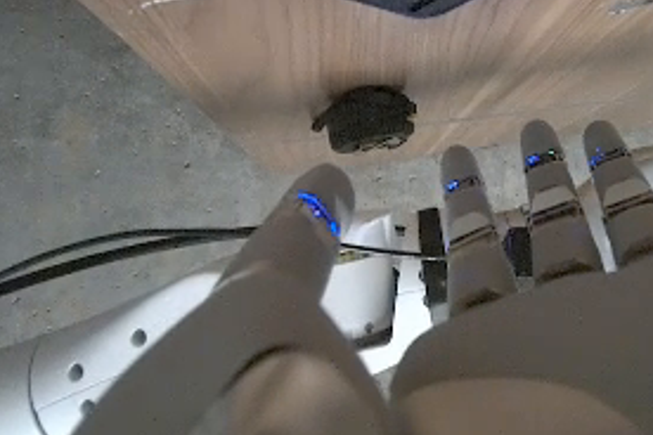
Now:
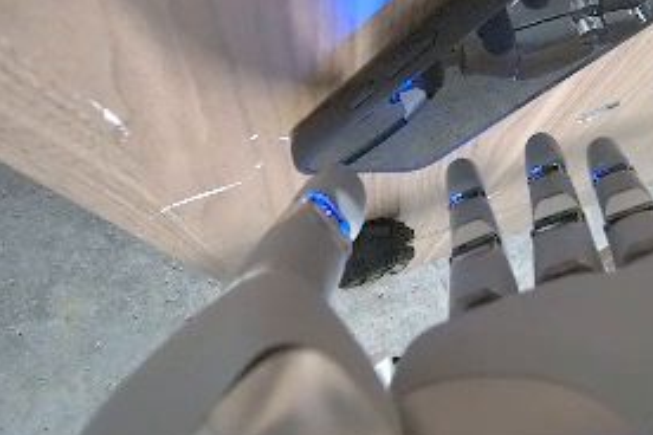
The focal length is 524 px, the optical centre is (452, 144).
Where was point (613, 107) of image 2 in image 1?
[652, 2]
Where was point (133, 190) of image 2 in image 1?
out of view
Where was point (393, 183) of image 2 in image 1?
[400, 45]
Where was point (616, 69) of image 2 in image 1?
out of view
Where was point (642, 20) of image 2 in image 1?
out of view
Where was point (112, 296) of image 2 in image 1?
[114, 129]
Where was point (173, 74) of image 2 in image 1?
out of view
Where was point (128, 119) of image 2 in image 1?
out of view
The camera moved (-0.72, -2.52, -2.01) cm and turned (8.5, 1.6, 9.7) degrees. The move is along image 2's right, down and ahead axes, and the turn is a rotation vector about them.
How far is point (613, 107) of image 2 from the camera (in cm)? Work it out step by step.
In image 1: (652, 2)
Lens distortion: small, but non-square pixels can throw off triangulation
Estimated depth: about 33.5 cm
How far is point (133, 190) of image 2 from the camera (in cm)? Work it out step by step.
In image 1: out of view, so can't triangulate
Estimated depth: about 20.3 cm
